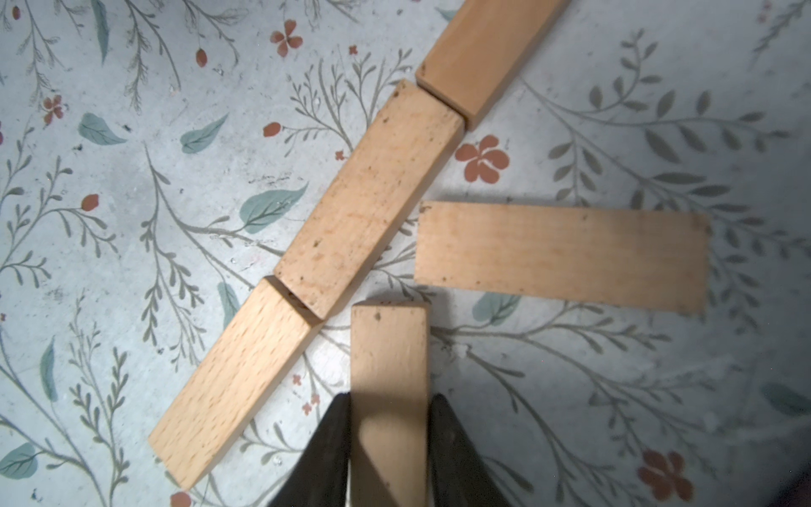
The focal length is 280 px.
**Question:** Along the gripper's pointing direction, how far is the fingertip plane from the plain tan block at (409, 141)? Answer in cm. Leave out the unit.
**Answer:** 3.2

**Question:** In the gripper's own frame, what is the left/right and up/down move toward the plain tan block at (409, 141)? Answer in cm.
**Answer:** right by 0.5; up by 7.6

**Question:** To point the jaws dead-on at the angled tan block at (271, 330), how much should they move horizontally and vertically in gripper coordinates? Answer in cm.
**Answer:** left by 4.2; up by 2.1

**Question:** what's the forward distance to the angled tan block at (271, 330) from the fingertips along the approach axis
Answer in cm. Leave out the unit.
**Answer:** 1.2

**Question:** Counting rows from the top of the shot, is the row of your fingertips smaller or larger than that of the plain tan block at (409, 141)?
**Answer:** larger

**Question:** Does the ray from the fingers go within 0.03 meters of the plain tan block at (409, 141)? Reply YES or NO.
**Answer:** NO

